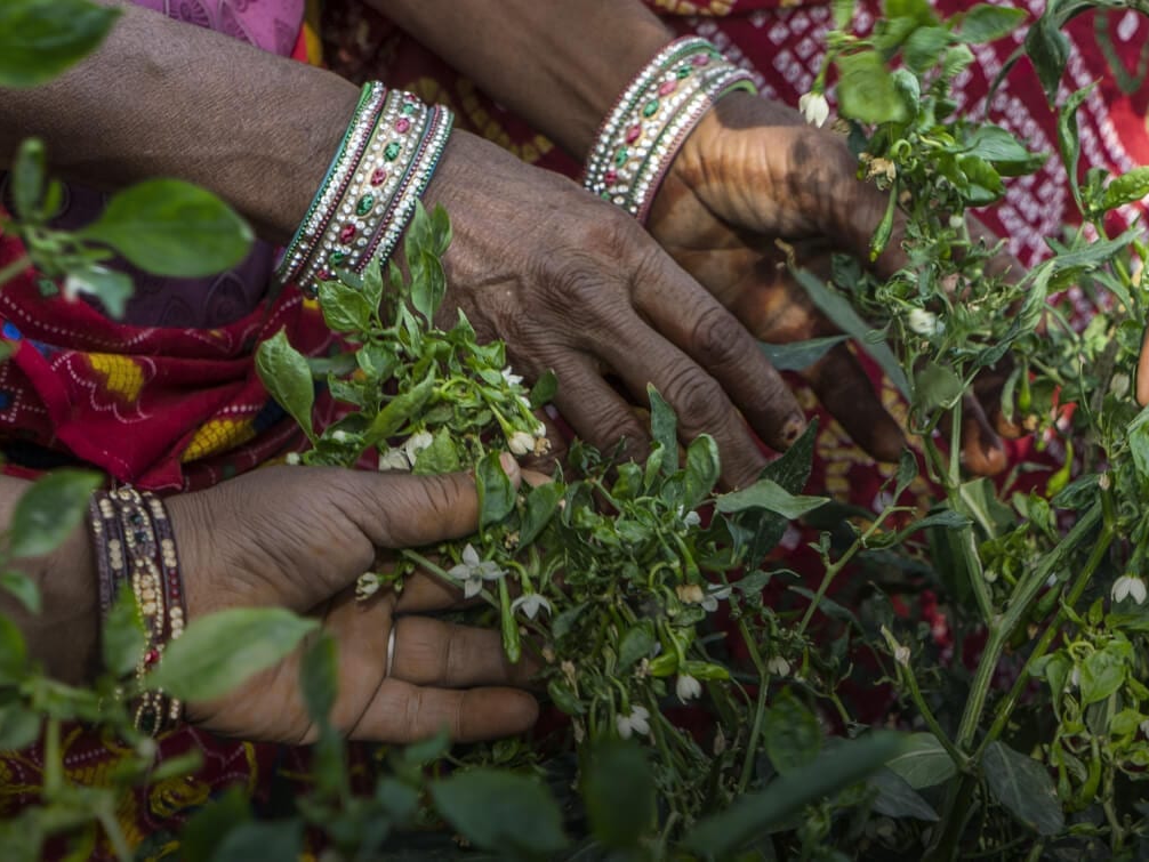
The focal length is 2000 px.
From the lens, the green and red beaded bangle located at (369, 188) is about 61.2 cm away.
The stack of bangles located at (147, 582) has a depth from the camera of 50.7 cm.
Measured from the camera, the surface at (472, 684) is 56.8 cm away.
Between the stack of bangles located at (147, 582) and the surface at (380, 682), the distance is 8.1 cm.
